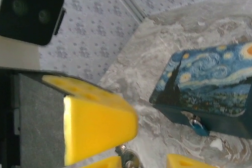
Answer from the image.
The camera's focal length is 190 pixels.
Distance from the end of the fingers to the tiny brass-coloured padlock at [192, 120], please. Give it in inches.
9.4 in.

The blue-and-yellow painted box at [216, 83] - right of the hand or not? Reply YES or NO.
YES.

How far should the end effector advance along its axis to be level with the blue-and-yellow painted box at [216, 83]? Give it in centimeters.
19.5 cm.

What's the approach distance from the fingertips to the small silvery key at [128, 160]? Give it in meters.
0.014 m.

